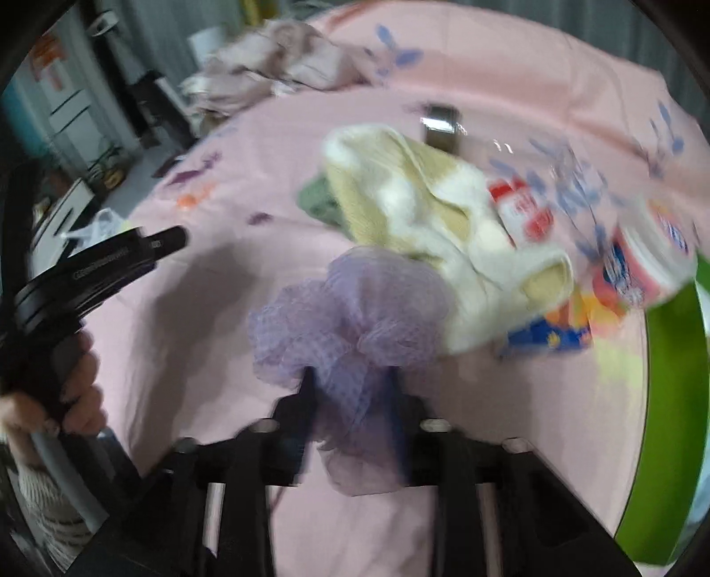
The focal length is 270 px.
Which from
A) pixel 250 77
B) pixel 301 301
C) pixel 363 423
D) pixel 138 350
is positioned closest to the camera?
pixel 363 423

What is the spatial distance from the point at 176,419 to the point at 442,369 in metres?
0.190

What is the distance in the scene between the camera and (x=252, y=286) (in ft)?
0.678

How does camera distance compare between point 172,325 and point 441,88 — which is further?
point 441,88

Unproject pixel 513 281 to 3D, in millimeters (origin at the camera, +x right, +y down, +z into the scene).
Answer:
(87, -12, 130)

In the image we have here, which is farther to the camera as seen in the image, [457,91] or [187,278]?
[457,91]

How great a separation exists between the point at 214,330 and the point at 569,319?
0.250 m

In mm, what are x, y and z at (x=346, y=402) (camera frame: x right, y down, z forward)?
(-3, 42, 112)

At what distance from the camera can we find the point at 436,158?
0.204 m

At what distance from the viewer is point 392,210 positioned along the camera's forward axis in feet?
0.567

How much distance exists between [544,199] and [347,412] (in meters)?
0.273

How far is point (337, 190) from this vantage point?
0.176m

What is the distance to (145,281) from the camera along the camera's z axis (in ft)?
0.756

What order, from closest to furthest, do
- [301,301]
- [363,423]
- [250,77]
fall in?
[363,423] → [301,301] → [250,77]

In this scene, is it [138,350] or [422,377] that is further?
[138,350]

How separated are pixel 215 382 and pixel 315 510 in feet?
0.359

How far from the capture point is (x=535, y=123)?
30.0 cm

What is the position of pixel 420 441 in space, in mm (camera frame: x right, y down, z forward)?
(19, 39, 68)

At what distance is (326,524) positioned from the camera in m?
0.119

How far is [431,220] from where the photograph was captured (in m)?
0.200

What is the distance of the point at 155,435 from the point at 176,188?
1.034 ft

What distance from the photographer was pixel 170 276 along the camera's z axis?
0.743 ft

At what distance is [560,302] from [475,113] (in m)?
0.349
